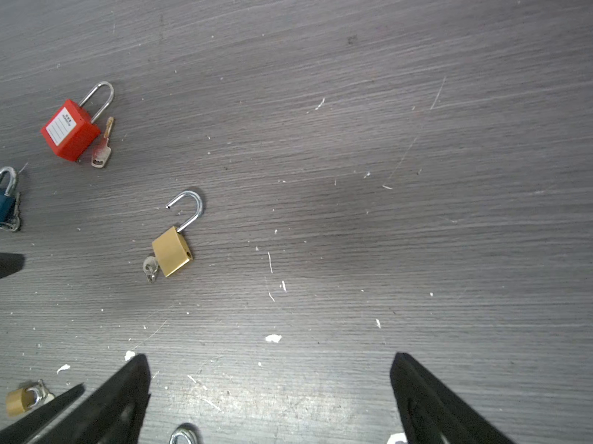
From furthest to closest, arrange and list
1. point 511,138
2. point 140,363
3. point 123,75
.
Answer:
1. point 123,75
2. point 511,138
3. point 140,363

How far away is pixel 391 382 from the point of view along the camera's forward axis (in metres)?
0.10

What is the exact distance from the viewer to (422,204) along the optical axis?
7.95 inches

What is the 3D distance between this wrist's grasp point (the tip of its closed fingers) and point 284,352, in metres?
0.11

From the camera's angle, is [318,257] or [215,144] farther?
[215,144]

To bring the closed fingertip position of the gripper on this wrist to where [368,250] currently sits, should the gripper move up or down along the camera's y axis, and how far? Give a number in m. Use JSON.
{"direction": "up", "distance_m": 0.030}

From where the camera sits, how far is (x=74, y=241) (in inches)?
9.34

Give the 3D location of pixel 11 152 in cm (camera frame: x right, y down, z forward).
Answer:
(-34.0, -7.8, 26.6)

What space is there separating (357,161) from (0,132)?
16.56 inches

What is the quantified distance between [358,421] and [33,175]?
1.305ft

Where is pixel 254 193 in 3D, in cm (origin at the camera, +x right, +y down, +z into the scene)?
(-3.9, -2.4, 22.0)

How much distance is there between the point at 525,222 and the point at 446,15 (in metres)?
0.17

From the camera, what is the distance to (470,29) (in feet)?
0.71

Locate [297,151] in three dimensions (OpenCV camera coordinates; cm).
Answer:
(-0.1, -5.8, 22.1)

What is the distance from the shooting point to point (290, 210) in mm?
214

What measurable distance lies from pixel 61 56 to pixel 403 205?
1.349ft

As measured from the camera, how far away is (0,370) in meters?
0.23

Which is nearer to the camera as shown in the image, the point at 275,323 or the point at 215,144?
the point at 275,323

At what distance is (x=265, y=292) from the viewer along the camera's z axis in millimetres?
206

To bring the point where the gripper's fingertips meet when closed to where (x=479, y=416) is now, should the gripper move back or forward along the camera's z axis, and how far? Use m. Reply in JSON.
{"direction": "back", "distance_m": 0.026}

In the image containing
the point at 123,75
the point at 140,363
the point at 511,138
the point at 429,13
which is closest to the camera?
the point at 140,363

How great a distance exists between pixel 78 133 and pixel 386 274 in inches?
12.52

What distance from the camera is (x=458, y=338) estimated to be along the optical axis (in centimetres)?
18.6

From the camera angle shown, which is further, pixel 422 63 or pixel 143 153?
pixel 143 153

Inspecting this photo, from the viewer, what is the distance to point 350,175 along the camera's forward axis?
0.21m

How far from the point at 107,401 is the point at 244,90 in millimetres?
238

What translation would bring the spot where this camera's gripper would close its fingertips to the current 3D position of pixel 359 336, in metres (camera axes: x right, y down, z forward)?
(0.057, 0.030, 0.100)
